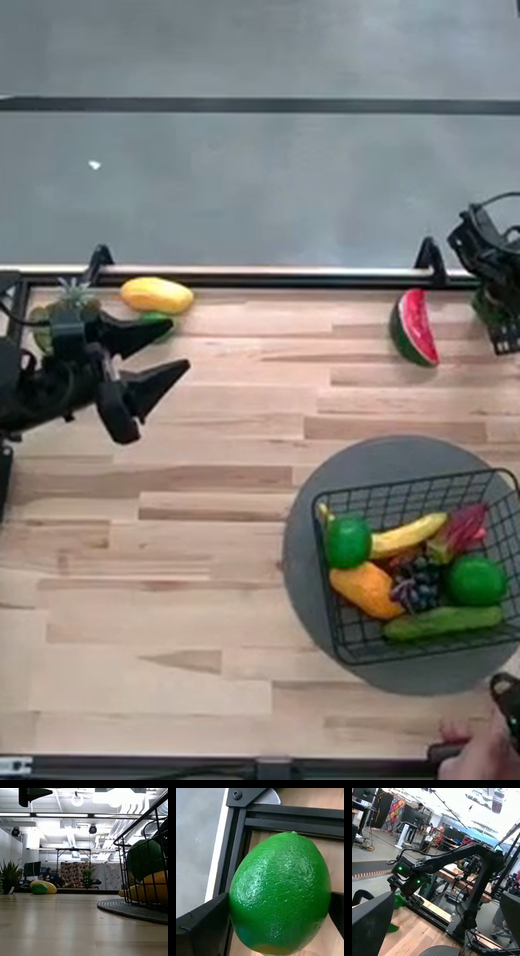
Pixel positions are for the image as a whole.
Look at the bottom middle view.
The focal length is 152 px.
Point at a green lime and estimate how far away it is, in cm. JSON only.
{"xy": [280, 895], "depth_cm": 8.2}
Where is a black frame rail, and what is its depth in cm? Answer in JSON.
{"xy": [298, 818], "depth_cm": 12.6}
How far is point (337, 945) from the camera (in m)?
0.130
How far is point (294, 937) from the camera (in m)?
0.084
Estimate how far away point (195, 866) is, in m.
0.182
